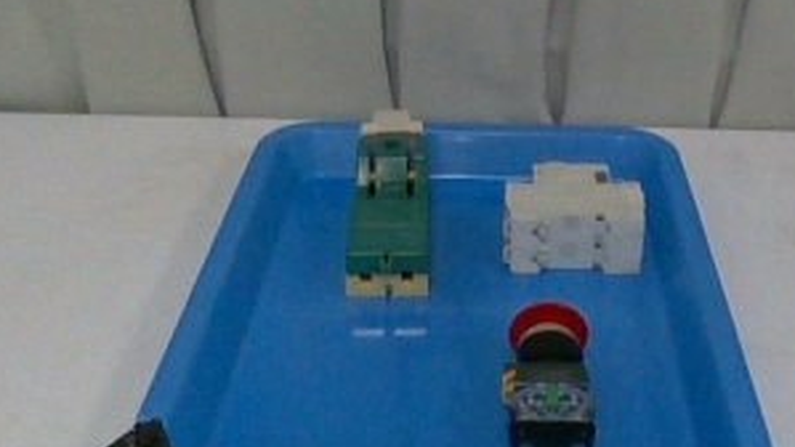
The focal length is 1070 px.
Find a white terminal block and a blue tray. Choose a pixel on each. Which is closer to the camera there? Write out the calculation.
White terminal block: pixel (575, 219), depth ≈ 58.1 cm
Blue tray: pixel (301, 392), depth ≈ 50.8 cm
Compare the depths: 50.8 < 58.1
Closer to the camera: blue tray
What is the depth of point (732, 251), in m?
0.63
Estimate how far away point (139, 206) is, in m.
0.65
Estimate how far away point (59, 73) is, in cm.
73.5
